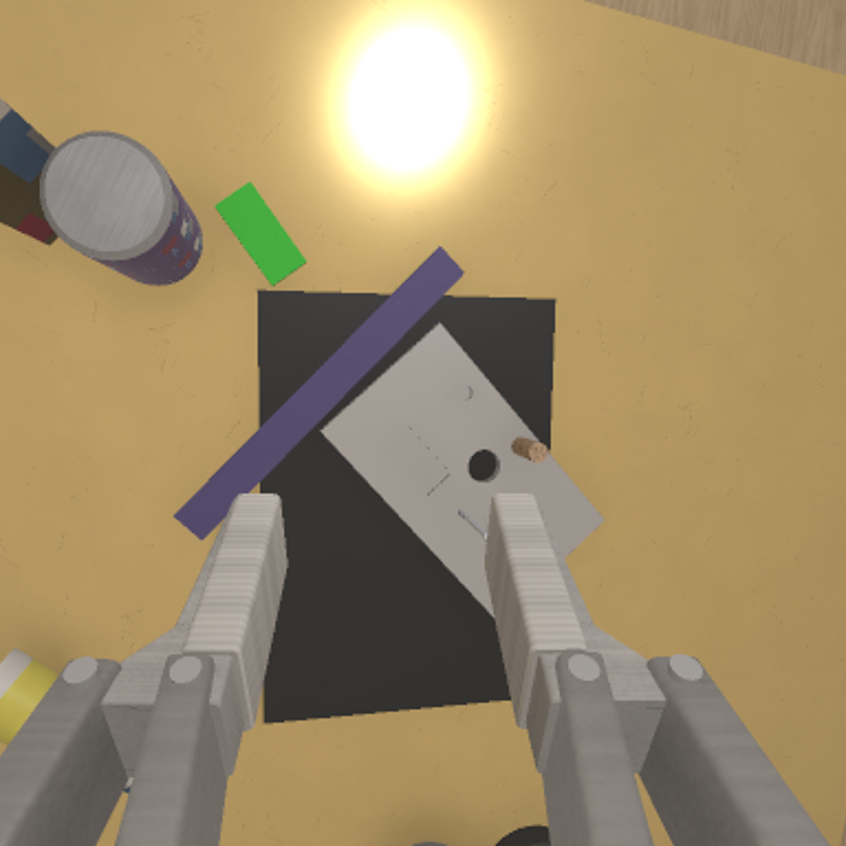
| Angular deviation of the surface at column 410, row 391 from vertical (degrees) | 90 degrees |
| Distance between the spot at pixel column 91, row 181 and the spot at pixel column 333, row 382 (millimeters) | 207 millimetres |
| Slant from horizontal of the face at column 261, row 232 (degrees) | 0 degrees |
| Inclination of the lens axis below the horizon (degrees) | 76 degrees |
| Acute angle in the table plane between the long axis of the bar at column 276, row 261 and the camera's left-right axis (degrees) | 55 degrees |
